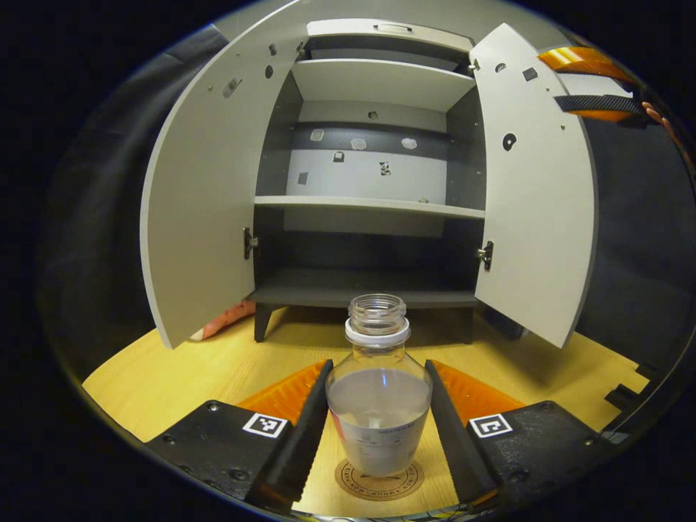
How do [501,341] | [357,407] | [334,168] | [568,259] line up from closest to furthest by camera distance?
[357,407], [568,259], [501,341], [334,168]

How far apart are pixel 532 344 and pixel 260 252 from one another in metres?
0.649

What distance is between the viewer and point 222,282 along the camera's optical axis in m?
0.311

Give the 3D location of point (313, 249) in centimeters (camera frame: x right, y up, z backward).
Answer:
(-9.5, 3.5, -63.2)

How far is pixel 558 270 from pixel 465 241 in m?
0.290

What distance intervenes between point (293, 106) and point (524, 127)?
58.4 centimetres

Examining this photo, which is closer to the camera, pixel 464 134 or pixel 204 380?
pixel 204 380

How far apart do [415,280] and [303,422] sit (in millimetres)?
484

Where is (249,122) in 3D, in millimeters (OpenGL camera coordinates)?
(-186, 277, -317)

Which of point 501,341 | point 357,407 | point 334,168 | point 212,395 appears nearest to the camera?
point 357,407

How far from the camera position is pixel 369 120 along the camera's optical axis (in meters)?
0.595

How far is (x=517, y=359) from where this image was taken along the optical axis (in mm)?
335

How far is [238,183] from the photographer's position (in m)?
0.334

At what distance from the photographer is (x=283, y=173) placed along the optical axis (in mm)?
580

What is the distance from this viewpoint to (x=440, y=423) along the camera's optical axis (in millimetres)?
77

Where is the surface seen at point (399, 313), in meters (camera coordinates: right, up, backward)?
(0.024, -0.028, -0.105)

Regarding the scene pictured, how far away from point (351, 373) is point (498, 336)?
0.506m

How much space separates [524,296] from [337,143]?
2.125ft

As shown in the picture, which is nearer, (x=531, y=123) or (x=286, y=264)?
(x=531, y=123)

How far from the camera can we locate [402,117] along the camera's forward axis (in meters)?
0.589

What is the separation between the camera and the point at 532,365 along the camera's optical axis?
0.302m

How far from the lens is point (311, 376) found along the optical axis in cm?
11.6

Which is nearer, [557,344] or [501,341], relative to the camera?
[557,344]
